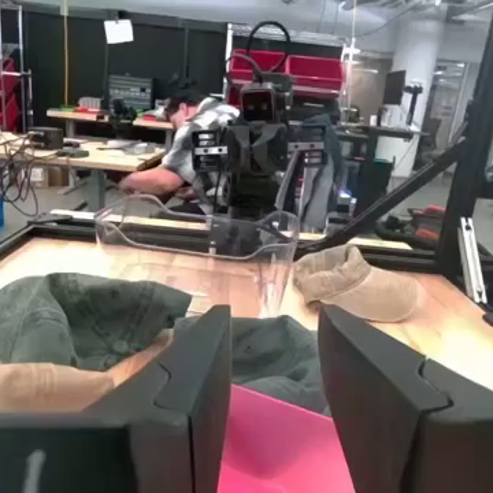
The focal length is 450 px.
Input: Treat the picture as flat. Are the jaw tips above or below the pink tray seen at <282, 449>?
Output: above
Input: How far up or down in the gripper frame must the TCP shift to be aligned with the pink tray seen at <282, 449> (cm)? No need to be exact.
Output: 18 centimeters down
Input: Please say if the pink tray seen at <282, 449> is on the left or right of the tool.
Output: right
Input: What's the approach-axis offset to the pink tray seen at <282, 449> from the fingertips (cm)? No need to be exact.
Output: 15 centimeters
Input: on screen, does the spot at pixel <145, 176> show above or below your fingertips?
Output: above
